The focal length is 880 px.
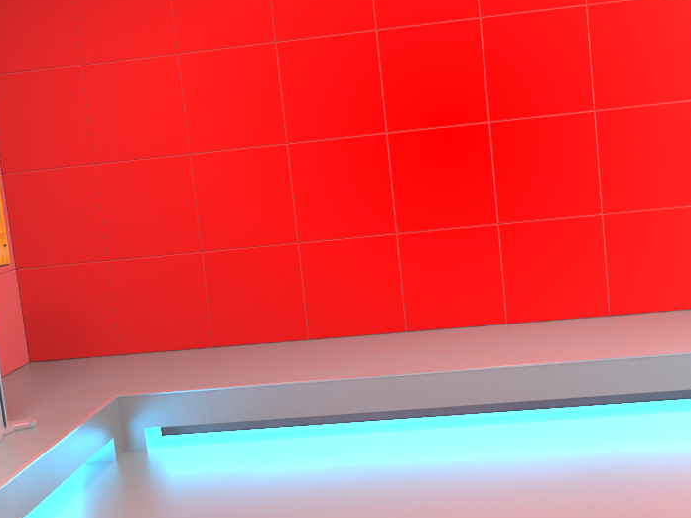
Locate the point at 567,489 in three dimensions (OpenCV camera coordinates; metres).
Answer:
(0.74, 0.77, 2.93)

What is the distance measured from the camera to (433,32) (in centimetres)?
421

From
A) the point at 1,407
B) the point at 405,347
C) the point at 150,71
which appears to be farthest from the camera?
the point at 150,71

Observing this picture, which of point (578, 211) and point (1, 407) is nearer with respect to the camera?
point (1, 407)

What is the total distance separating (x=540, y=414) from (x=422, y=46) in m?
1.82

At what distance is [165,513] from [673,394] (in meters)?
2.13

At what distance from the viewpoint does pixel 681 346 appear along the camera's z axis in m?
3.60

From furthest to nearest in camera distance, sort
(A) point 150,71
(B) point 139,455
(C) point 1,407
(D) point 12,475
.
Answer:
(A) point 150,71, (B) point 139,455, (C) point 1,407, (D) point 12,475

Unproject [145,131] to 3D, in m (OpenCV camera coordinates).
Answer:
(-1.01, -0.64, 4.44)

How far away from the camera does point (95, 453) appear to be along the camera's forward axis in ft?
12.2

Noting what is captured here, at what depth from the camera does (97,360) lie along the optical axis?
455cm

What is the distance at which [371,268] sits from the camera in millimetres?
4404

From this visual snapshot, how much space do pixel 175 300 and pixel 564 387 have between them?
6.68ft

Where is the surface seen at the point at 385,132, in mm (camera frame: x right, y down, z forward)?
(197, -621, 4303)

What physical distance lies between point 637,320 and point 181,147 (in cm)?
238

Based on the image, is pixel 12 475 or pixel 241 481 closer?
pixel 12 475

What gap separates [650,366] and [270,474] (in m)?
1.56

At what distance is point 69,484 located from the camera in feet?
11.5

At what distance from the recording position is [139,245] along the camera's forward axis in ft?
14.8

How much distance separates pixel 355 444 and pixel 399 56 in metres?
1.87

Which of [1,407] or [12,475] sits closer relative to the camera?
[12,475]

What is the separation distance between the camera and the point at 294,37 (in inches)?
169

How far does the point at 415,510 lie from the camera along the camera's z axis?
290 cm
